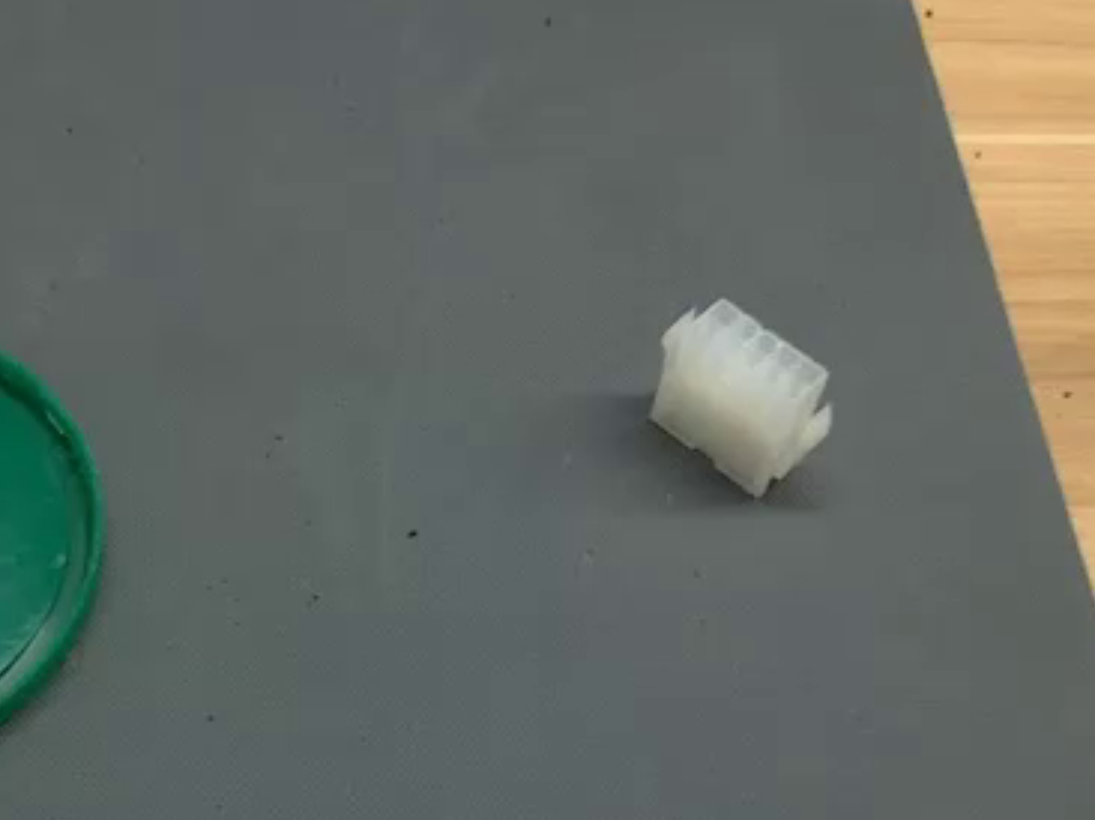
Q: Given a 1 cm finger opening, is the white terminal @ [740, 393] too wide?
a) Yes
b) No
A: a) Yes
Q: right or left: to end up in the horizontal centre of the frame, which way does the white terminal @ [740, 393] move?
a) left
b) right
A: a) left
